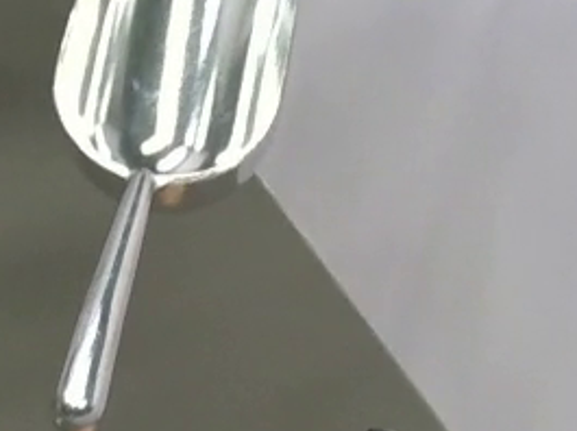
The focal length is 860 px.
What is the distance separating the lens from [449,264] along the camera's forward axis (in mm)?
644

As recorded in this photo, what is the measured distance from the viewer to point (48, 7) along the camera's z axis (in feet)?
2.391

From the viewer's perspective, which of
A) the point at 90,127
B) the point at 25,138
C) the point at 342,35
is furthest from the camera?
the point at 342,35

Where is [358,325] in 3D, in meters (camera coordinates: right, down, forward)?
(0.054, 0.087, 0.681)

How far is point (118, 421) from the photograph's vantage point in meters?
0.482

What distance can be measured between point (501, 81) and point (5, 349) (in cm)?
36.8

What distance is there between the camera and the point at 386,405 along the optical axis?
63.5 cm

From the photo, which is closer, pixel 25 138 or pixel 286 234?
pixel 25 138

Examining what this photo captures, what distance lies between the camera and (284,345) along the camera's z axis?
0.616 meters

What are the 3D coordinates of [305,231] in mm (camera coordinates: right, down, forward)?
(13, 14, 717)

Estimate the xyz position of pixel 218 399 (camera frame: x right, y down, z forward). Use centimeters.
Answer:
(-4.4, 11.8, 54.2)

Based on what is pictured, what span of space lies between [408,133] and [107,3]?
17.33 inches

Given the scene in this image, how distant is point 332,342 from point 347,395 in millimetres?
46

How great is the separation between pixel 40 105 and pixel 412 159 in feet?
0.910

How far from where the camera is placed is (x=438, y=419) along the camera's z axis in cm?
66.1

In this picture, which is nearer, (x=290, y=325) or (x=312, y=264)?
(x=290, y=325)

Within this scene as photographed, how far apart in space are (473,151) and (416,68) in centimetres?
7.2

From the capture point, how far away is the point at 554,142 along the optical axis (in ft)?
1.945

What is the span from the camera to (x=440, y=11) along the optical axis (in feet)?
2.060

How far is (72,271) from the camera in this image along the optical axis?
1.779 feet

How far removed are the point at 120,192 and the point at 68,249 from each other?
359 mm

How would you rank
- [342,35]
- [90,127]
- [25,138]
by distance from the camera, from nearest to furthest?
[90,127] → [25,138] → [342,35]

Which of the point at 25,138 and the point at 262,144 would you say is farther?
the point at 25,138
